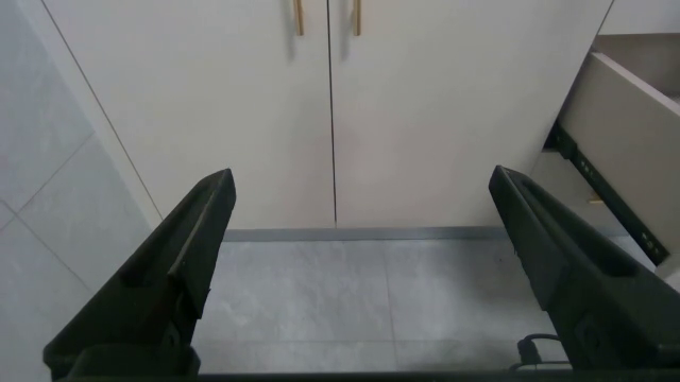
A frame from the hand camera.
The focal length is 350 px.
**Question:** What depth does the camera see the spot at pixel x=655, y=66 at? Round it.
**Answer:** The z-distance from the camera to the spot at pixel x=655, y=66 is 0.62m.

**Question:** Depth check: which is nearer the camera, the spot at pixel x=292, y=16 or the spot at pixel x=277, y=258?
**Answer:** Of the two, the spot at pixel x=292, y=16 and the spot at pixel x=277, y=258, the one nearest the camera is the spot at pixel x=292, y=16.

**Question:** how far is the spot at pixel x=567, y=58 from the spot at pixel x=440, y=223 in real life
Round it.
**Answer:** Going straight from the spot at pixel x=440, y=223 to the spot at pixel x=567, y=58 covers 0.44m.

